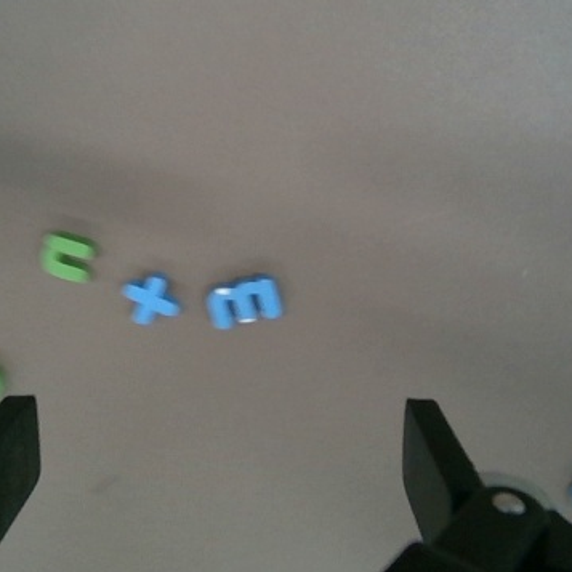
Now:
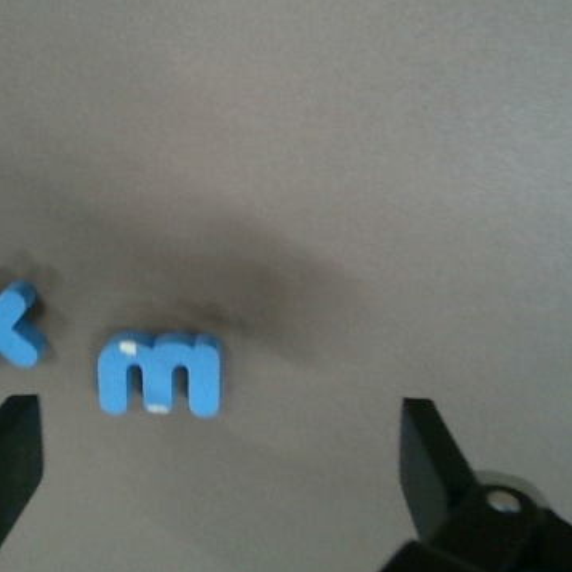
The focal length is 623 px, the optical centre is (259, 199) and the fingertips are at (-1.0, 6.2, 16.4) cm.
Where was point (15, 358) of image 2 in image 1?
[165, 312]
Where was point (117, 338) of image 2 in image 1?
[214, 288]
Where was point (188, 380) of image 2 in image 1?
[259, 301]
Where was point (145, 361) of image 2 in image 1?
[233, 296]
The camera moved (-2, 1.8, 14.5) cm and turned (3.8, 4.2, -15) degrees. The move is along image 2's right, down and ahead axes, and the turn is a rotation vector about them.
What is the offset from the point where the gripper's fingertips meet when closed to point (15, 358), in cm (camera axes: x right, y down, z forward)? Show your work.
Match in image 1: (165, 312)
Lens distortion: small
Corrected for the turn = (165, 312) rotated by (-3.8, -4.2, 15) degrees = (84, 322)
Disparity in x = 84 - 15 = 69 px
Pixels from centre = 84 - 259 = -175 px
Depth = (focal length * move right - pixels from centre * move ahead) / disparity = (623 * (-2) - (-175) * 14.5) / 69 = (-1246 - (-2537.5)) / 69 = 1291.5 / 69 = 18.7 cm
Right of the camera = (x - centre x) * depth / focal length = (15 - 259) * 18.7 / 623 = -7.3 cm
Down from the camera = (y - centre y) * depth / focal length = (358 - 199) * 18.7 / 623 = 4.8 cm
From the fingertips = (right, down, depth) - fingertips = (-7.3, 4.8, 18.7) - (-1.0, 6.2, 16.4) = (-6.3, -1.4, 2.3) cm
Between the fingers? no
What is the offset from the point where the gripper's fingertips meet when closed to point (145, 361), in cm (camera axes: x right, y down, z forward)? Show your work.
Match in image 1: (233, 296)
Lens distortion: small
Corrected for the turn = (233, 296) rotated by (-3.8, -4.2, 15) degrees = (157, 323)
Disparity in y = 323 - 361 = -38 px
Pixels from centre = 323 - 199 = 124 px
Depth = (focal length * move down - pixels from centre * move ahead) / disparity = (623 * 1.8 - 124 * 14.5) / (-38) = (1121.4 - 1798) / (-38) = -676.6 / (-38) = 17.8 cm
Right of the camera = (x - centre x) * depth / focal length = (145 - 259) * 17.8 / 623 = -3.3 cm
Down from the camera = (y - centre y) * depth / focal length = (361 - 199) * 17.8 / 623 = 4.6 cm
From the fingertips = (right, down, depth) - fingertips = (-3.3, 4.6, 17.8) - (-1.0, 6.2, 16.4) = (-2.3, -1.6, 1.4) cm
Between the fingers? no
